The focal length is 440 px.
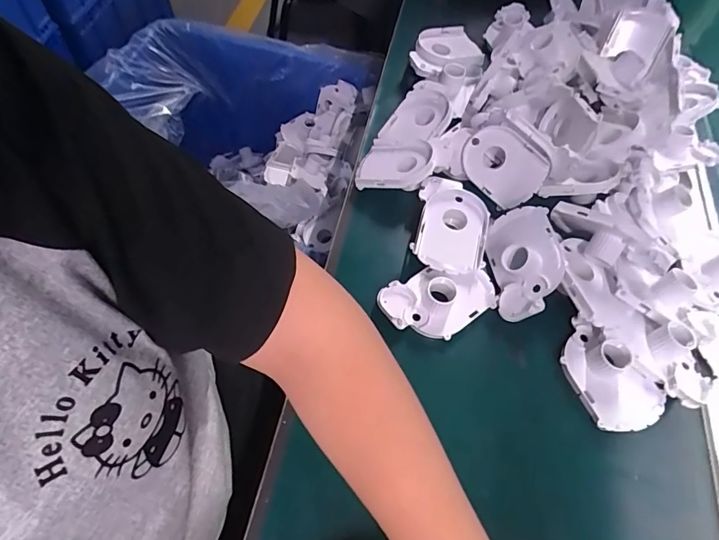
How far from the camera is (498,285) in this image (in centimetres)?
42.0

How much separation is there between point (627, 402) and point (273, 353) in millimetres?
294

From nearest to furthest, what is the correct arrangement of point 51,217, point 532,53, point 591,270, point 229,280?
point 51,217, point 229,280, point 591,270, point 532,53

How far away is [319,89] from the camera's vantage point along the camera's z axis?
2.632 feet

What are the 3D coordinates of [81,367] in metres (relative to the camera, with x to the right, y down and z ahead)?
(-0.135, 0.048, 0.216)

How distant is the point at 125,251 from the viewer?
21.3cm

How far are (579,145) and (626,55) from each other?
139 mm

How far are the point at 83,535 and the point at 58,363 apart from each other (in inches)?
4.28

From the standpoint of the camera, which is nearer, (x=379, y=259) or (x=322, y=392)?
(x=322, y=392)

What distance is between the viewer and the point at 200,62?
2.644 feet

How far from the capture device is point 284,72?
794 millimetres

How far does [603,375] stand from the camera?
0.38 m

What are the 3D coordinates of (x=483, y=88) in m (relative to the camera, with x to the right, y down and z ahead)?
(0.136, -0.198, 0.486)

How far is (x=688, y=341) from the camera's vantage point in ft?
1.23

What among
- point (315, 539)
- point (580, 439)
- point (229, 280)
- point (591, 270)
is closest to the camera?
point (229, 280)

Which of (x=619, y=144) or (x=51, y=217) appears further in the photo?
(x=619, y=144)

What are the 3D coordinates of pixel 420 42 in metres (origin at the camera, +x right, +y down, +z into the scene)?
(0.076, -0.284, 0.556)

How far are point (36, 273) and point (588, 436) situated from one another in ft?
1.30

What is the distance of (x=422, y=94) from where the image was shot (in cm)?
50.6

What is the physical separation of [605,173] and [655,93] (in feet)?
0.40

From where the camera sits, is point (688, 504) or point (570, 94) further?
point (570, 94)

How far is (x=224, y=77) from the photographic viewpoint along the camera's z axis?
2.673 feet

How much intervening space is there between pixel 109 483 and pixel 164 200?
0.510 feet
